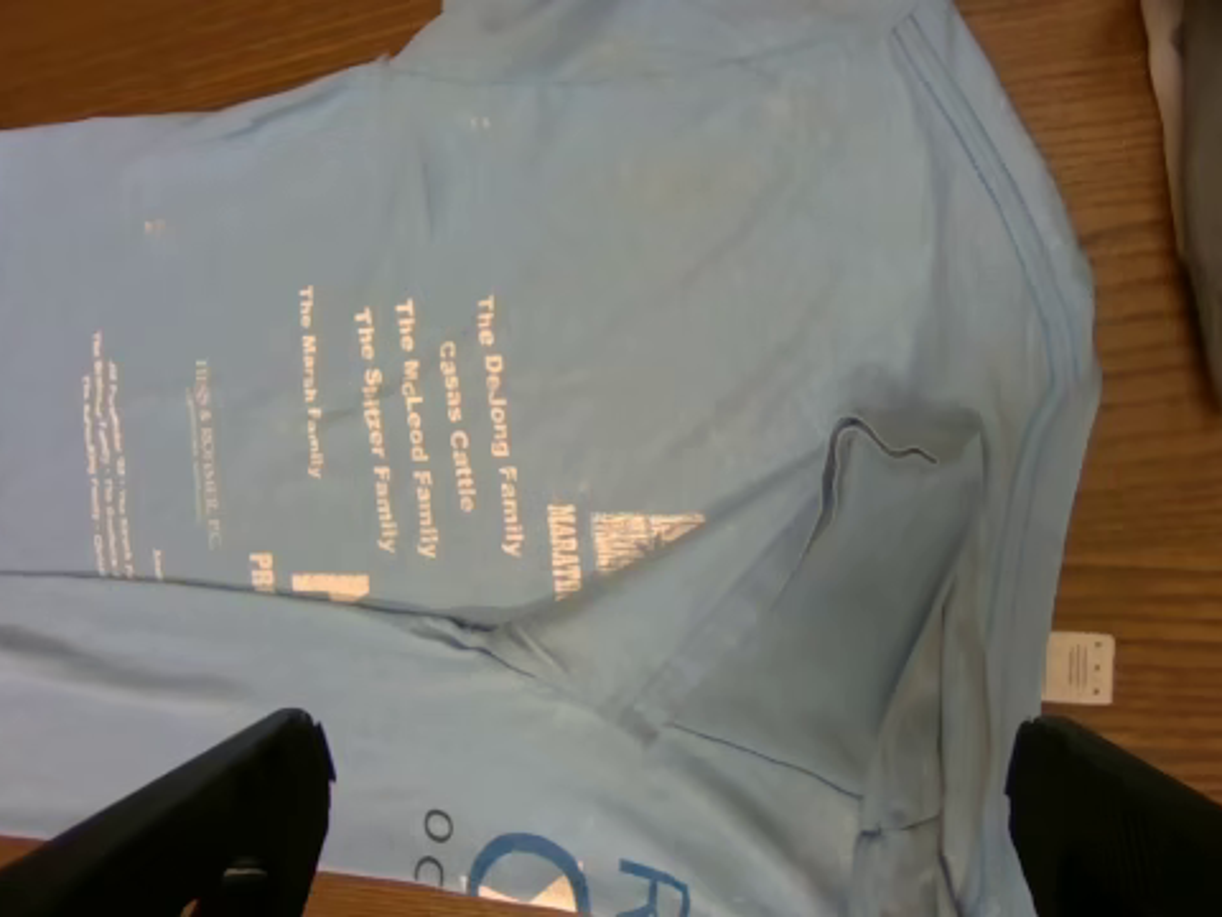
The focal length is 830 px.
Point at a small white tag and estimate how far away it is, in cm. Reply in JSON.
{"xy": [1078, 676], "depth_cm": 30.3}
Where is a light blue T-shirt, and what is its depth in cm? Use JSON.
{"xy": [479, 398], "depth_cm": 35.6}
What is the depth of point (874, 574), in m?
0.319
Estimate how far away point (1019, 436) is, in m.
0.303
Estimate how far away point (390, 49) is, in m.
0.357
